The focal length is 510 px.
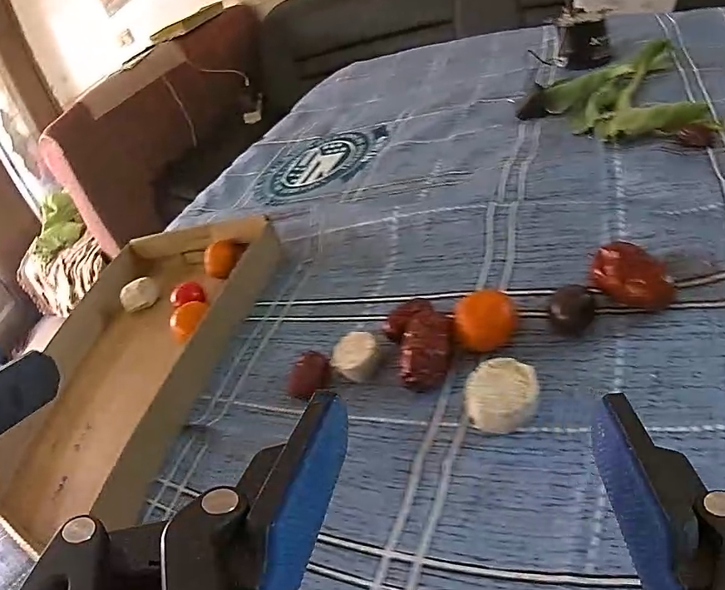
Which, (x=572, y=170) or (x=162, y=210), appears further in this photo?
(x=162, y=210)

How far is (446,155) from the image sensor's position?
430 mm

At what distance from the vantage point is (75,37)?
2483 mm

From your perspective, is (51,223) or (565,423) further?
(51,223)

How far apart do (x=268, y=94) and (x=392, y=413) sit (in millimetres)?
1698

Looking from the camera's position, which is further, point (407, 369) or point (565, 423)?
point (407, 369)

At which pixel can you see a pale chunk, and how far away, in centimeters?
(500, 393), 21.0 centimeters

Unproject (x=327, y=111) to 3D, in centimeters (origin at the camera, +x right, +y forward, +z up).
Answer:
(-5.3, 65.8, 24.4)

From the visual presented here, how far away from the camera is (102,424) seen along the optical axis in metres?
0.345

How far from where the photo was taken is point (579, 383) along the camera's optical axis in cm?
21.7

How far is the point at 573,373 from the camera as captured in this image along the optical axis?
222mm

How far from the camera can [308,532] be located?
0.287ft

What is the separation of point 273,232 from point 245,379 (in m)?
0.128

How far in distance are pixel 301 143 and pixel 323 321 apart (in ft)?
1.122

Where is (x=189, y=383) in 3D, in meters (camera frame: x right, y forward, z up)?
(-0.114, 0.315, -0.057)

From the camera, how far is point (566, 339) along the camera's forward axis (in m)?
0.239

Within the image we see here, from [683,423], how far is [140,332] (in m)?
0.406

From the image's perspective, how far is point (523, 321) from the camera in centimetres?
26.0
